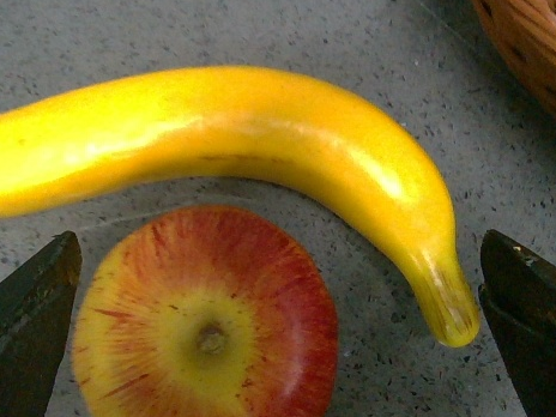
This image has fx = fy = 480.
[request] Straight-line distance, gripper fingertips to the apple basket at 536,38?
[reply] 110 millimeters.
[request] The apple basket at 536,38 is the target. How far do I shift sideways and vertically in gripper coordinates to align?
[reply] Right by 86 millimeters; up by 23 millimeters.
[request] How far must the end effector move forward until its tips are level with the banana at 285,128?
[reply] 57 millimeters.
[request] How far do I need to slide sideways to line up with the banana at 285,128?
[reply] Right by 10 millimeters.
